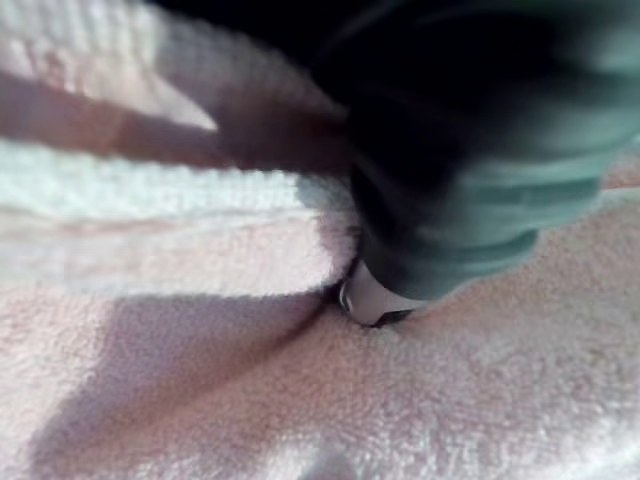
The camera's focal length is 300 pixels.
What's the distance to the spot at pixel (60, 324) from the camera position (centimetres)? roughly 8.9 cm
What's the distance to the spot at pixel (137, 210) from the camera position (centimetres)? roughly 8.9 cm
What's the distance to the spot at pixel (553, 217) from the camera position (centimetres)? roughly 6.6 cm
